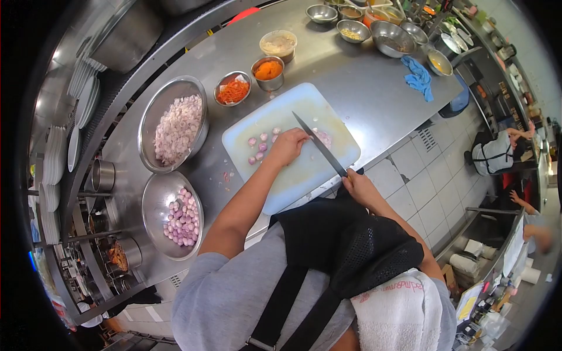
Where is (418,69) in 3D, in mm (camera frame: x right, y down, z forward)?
(560, -477, 596)

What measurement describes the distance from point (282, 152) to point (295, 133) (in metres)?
0.066

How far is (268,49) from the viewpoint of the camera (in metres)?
0.574

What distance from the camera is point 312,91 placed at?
1.983 feet

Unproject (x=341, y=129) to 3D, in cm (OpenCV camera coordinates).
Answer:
(14.9, -14.8, 59.6)

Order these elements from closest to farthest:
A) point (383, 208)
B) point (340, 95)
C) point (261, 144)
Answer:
point (383, 208) → point (261, 144) → point (340, 95)

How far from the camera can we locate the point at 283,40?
57.4cm

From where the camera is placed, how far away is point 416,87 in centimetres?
61.2

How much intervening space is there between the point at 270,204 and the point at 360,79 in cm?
59.5

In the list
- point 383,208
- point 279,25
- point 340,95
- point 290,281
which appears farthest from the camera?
point 279,25

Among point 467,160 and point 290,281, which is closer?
point 290,281

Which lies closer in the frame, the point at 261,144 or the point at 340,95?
the point at 261,144

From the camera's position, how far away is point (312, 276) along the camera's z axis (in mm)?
197

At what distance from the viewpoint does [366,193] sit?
1.445ft

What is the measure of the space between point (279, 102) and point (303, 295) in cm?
59.0

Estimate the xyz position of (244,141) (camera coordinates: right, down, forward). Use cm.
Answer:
(-17.8, -10.2, 58.1)

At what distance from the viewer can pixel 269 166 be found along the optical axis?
460 mm

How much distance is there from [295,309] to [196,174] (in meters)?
0.627

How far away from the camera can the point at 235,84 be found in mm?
618

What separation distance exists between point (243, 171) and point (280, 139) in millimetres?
177

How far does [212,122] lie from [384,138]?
0.659 metres

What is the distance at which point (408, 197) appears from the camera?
1376 mm

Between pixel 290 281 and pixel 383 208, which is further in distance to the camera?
pixel 383 208
